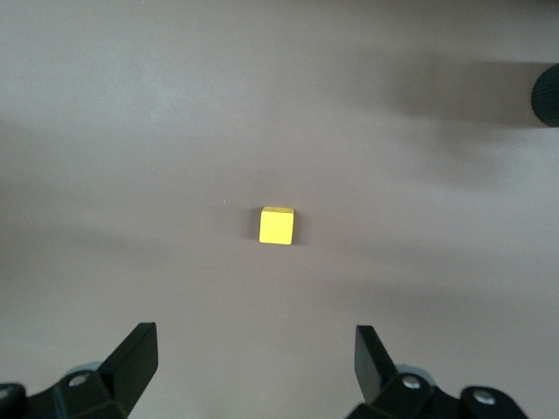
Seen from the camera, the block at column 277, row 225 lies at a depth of 515mm.
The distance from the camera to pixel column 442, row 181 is 546mm.
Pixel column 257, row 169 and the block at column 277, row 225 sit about 105mm from each other.
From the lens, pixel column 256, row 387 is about 626mm away.
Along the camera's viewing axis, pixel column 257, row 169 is 556mm out.
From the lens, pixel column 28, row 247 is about 598mm away.
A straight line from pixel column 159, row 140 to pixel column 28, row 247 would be 313mm long.
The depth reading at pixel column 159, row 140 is 555mm.
